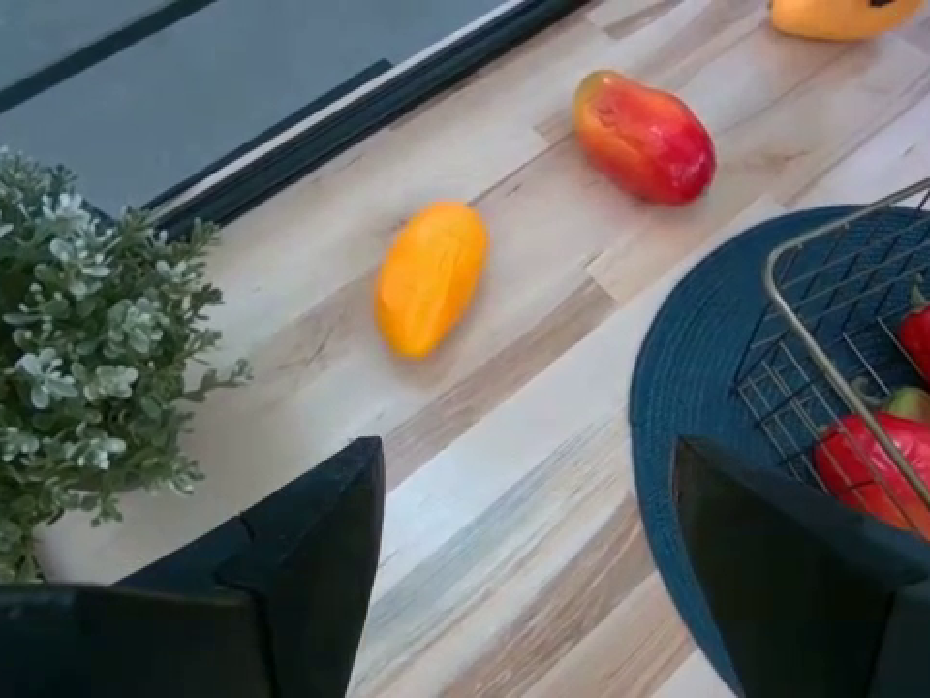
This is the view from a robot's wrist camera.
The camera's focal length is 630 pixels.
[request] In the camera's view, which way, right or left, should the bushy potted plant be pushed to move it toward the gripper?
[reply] right
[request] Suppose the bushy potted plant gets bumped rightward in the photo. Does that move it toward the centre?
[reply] yes
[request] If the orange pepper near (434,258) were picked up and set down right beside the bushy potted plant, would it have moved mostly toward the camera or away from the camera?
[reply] toward the camera
